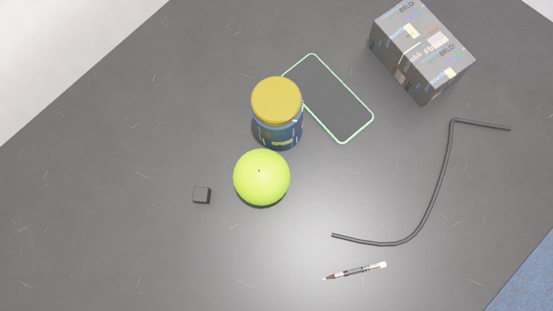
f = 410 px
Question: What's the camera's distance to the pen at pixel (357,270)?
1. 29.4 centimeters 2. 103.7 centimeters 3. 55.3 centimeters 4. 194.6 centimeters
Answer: 3. 55.3 centimeters

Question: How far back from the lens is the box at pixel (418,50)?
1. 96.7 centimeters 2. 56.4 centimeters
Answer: 2. 56.4 centimeters

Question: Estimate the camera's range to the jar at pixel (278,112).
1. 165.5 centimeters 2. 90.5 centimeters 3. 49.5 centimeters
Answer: 3. 49.5 centimeters

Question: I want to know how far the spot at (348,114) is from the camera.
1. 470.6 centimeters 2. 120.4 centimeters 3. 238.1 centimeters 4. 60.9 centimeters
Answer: 4. 60.9 centimeters

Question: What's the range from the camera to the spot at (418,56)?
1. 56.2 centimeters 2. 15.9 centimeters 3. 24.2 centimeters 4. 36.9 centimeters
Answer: 1. 56.2 centimeters

